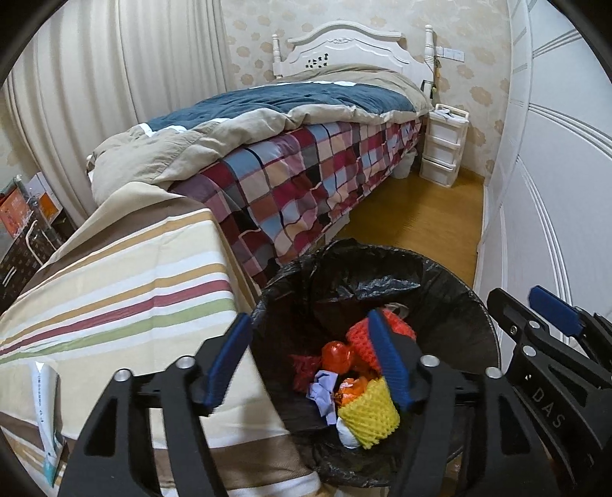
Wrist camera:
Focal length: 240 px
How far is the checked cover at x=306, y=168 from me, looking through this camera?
587mm.
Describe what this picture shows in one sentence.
A black robotic gripper is in a bedroom above a black-lined bin holding colourful rubbish, with a striped cloth on the left and a bed with a white headboard behind.
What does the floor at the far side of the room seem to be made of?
It seems to be made of wood or a wood-look laminate.
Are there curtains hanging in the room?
Yes, there are.
